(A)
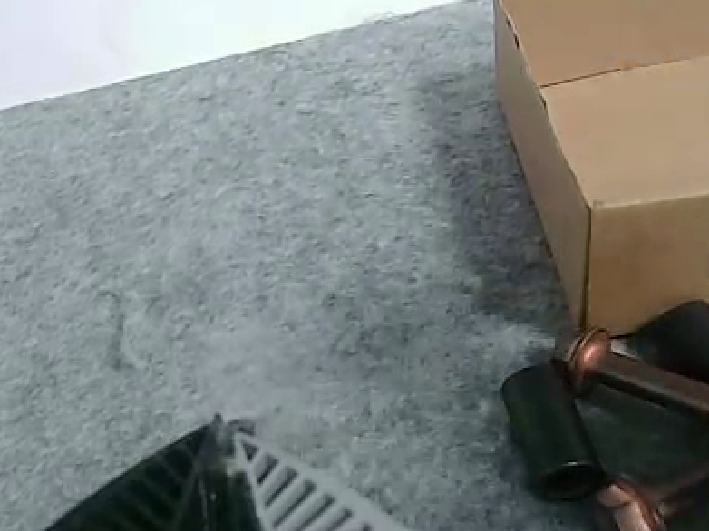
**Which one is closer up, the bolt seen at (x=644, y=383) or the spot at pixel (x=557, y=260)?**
the bolt seen at (x=644, y=383)

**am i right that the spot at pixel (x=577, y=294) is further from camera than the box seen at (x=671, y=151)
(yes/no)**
no

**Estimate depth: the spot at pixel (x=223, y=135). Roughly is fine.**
39 centimeters

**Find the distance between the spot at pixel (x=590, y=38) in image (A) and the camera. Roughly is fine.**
35 centimeters

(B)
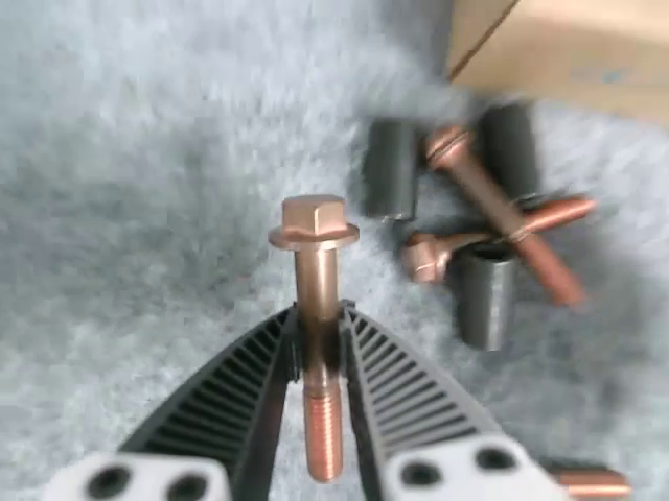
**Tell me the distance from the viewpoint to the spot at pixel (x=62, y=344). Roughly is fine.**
16 centimeters

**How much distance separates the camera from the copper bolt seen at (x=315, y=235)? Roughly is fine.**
12 centimeters

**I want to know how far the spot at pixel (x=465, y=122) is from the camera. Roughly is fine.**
18 centimeters

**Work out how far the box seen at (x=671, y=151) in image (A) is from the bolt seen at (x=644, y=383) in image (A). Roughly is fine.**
12 centimeters

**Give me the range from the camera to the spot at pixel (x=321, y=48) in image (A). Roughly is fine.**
44 centimeters

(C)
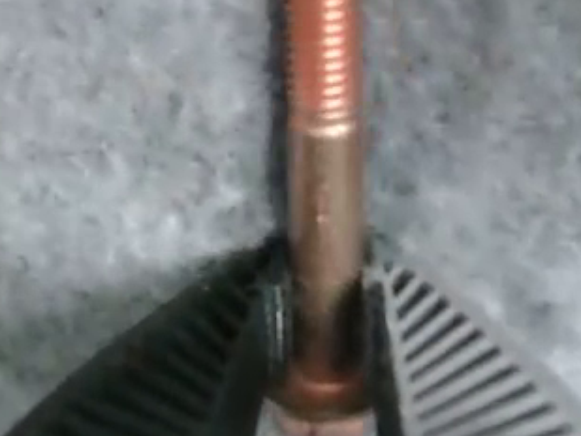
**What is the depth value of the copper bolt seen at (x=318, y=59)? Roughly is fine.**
9 centimeters

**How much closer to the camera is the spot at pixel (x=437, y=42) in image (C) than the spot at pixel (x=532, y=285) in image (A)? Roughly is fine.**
18 centimeters

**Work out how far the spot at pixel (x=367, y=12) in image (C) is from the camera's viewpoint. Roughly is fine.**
9 centimeters

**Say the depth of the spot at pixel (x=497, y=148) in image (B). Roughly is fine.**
17 centimeters

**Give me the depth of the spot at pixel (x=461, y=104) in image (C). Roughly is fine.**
10 centimeters

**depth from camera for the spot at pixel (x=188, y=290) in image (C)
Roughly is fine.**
11 centimeters

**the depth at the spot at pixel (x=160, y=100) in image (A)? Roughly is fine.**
43 centimeters

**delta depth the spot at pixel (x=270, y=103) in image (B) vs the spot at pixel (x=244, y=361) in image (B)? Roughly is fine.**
6 centimeters

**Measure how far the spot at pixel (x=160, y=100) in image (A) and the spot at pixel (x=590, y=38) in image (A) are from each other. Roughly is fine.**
21 centimeters

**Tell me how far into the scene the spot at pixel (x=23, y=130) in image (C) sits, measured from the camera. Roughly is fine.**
11 centimeters

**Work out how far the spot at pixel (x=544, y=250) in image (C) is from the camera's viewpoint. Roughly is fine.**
11 centimeters

